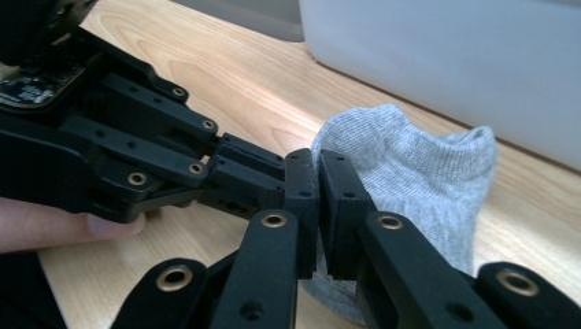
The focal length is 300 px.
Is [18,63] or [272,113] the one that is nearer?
[18,63]

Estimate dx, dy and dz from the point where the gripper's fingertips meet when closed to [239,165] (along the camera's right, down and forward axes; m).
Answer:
(-0.031, -0.006, 0.015)

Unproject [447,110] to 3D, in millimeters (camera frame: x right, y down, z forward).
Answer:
(90, -31, 169)

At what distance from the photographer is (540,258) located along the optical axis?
124 mm

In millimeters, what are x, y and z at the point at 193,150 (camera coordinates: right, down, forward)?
(-45, -7, 139)

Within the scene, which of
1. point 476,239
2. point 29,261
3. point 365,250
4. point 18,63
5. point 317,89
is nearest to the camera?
point 365,250

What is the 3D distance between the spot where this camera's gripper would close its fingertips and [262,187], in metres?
0.022

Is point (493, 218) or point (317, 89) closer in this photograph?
point (493, 218)

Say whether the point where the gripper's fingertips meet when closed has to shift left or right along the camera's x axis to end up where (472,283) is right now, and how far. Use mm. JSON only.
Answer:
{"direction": "right", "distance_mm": 27}

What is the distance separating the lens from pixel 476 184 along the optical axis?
0.129 meters

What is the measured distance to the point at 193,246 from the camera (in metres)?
0.147

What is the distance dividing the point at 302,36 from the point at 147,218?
0.183 m

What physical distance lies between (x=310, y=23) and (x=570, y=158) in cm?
16.1

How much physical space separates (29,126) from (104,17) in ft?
0.983

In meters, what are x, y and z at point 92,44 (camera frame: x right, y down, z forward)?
(-0.084, -0.051, 0.126)

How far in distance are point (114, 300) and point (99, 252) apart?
0.029 metres

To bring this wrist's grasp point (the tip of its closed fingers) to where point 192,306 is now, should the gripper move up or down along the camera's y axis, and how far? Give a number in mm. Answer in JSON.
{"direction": "down", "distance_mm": 18}

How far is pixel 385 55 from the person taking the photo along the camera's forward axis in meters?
0.173

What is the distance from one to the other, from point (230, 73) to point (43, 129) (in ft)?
0.513

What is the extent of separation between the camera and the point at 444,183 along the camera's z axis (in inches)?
5.19

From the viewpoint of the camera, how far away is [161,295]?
52 mm

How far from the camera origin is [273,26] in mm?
263

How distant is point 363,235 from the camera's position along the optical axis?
2.78 inches

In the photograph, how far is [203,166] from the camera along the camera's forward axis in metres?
0.117

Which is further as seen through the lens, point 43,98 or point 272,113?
point 272,113

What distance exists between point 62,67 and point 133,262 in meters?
0.092

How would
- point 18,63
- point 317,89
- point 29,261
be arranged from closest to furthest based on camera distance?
point 18,63 < point 29,261 < point 317,89
